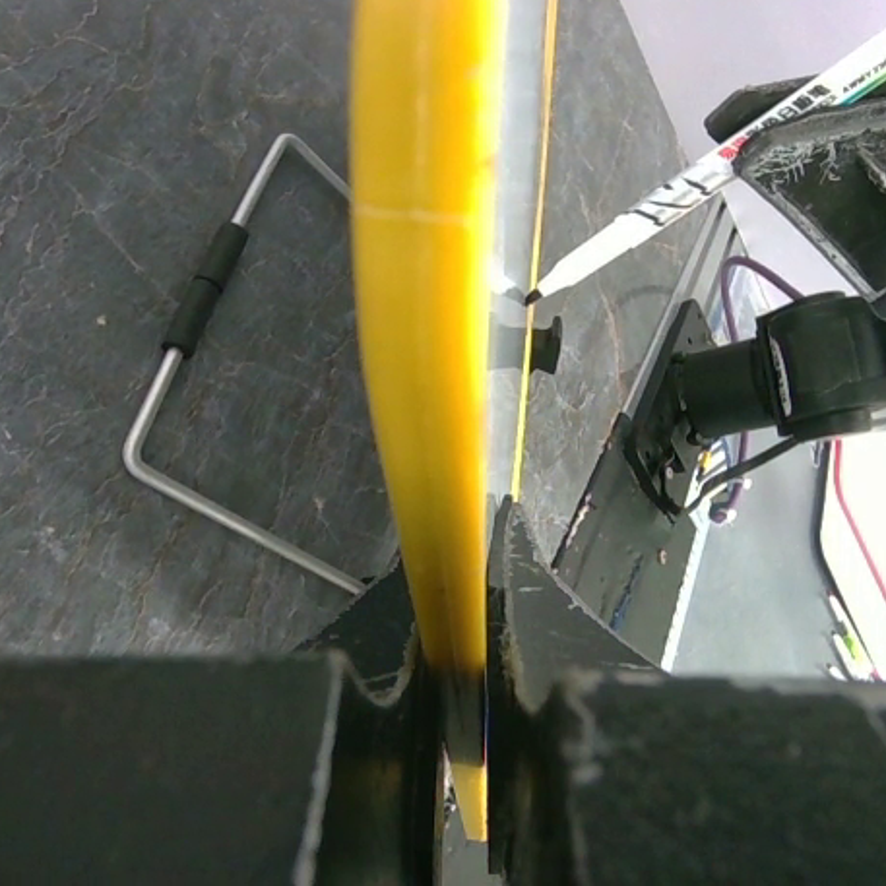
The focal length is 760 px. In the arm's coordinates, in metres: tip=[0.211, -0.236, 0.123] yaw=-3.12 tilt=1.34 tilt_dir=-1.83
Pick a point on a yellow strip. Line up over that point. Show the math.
Yellow strip: at (431, 14)
Going straight down, the gripper lands at: (157, 581)
Gap right in the picture ≈ -0.079 m, after correcting for the viewing angle (in raw pixels, the point is right of the landing spot)
Gap up in the picture ≈ 0.016 m
Picture right, in the arm's axes = (cos(yaw), sin(yaw)) = (cos(-3.12), sin(-3.12)) = (-1.000, -0.022)
Picture up, in the arm's axes = (-sin(yaw), cos(yaw)) = (0.022, -1.000)
Move = gap right × picture right + gap up × picture up = -0.079 × (-1.000, -0.022) + 0.016 × (0.022, -1.000) = (0.079, -0.014) m
Target = tip + move = (0.211, -0.236) + (0.079, -0.014) = (0.290, -0.250) m
Length of the move = √(0.079² + (-0.014)²) = 0.080 m
Lined up before moving (within 0.02 m)? 0.080 ≥ 0.02, so no
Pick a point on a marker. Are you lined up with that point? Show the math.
Marker: at (844, 90)
Going straight down, the gripper lands at: (157, 581)
Gap right in the picture ≈ 0.069 m
Gap up in the picture ≈ 0.113 m
Picture right, in the arm's axes = (cos(yaw), sin(yaw)) = (cos(-3.12), sin(-3.12)) = (-1.000, -0.022)
Picture up, in the arm's axes = (-sin(yaw), cos(yaw)) = (0.022, -1.000)
Move = gap right × picture right + gap up × picture up = 0.069 × (-1.000, -0.022) + 0.113 × (0.022, -1.000) = (-0.067, -0.115) m
Target = tip + move = (0.211, -0.236) + (-0.067, -0.115) = (0.144, -0.351) m
Length of the move = √((-0.067)² + (-0.115)²) = 0.133 m
Lined up (within 0.02 m)? 0.133 ≥ 0.02, so no
